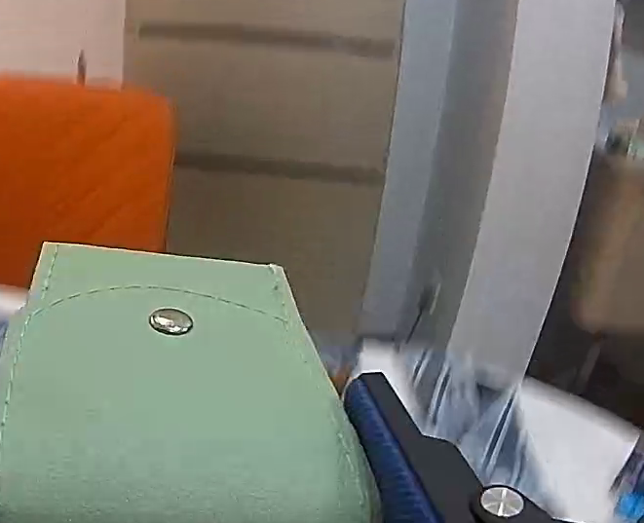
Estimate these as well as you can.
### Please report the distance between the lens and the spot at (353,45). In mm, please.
Roughly 1034mm

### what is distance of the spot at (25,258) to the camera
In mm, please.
Roughly 720mm

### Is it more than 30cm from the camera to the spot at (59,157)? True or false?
True

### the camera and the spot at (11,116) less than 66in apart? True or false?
True

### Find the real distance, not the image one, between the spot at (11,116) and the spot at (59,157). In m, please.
Roughly 0.100m

